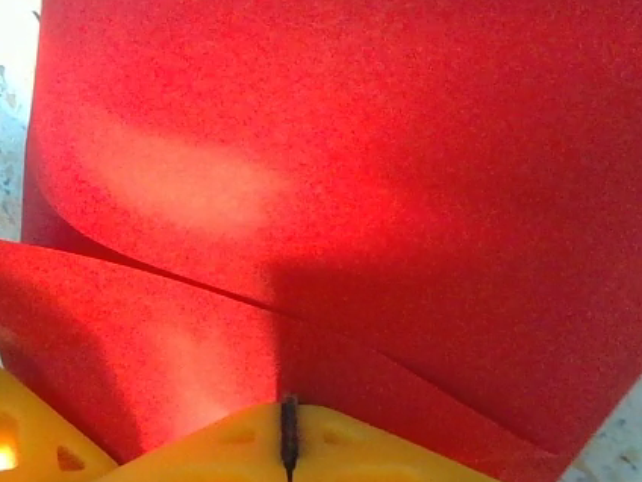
checking depth order, the spot at (379, 194) or the spot at (109, 363) nearer the camera?
Answer: The spot at (379, 194) is in front.
Find the depth of the spot at (536, 311). Use centimeters.
Answer: 7.1 centimeters.
What depth would a depth sensor at the camera report for the spot at (320, 190), in centimeters?
Answer: Looks like 7.8 centimeters.
Compute the depth of the spot at (264, 282) in camera coordinates. Use centimeters.
Answer: Looks like 8.6 centimeters.
